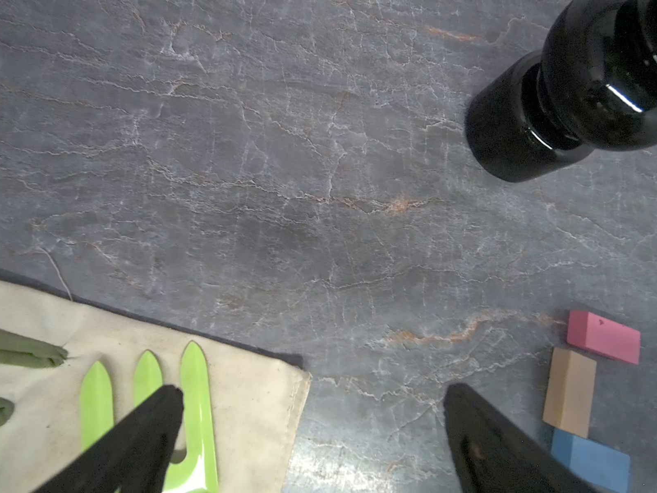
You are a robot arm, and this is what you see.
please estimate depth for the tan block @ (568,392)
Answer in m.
0.240 m
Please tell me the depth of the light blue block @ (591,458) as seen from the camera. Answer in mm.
238 mm
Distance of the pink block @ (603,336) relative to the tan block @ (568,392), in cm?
5.9 cm
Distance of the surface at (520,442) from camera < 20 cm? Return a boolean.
true
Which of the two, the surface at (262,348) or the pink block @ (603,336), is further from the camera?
the pink block @ (603,336)
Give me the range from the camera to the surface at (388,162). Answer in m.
0.238 m
